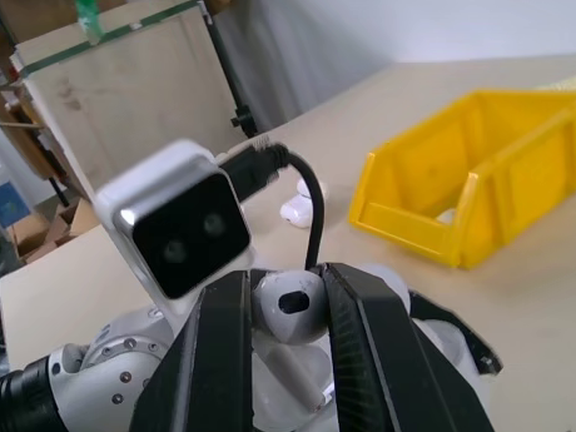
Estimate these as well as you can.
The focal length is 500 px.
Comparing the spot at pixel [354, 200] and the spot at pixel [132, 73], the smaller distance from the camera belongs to the spot at pixel [354, 200].
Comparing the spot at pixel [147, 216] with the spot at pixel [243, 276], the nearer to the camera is the spot at pixel [243, 276].
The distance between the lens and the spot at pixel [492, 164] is 14.1 inches.
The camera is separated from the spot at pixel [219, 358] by 2.6 inches.
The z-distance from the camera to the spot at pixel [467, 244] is 14.2 inches.
